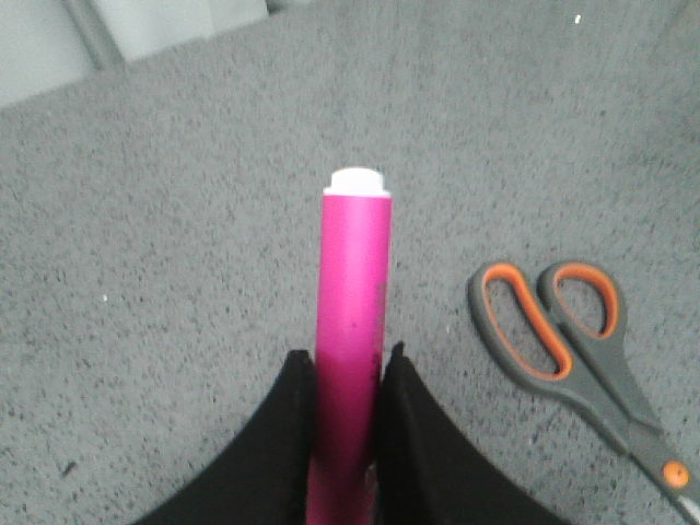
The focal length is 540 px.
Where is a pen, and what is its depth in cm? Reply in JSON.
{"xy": [356, 213], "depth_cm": 10.0}
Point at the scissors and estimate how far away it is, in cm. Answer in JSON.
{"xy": [592, 380], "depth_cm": 24.9}
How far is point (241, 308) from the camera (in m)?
0.277
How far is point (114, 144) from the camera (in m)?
0.351
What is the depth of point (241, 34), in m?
0.434
